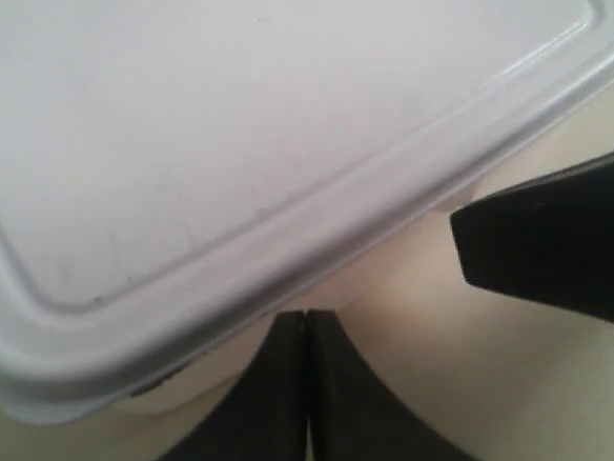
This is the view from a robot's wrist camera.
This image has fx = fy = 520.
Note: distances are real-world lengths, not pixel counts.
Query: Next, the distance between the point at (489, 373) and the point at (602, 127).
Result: 111 millimetres
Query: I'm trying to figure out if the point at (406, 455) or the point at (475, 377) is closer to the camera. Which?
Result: the point at (406, 455)
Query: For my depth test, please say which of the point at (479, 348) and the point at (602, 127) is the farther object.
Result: the point at (602, 127)
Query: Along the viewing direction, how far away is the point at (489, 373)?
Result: 155 millimetres
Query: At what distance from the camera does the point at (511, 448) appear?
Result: 146 millimetres
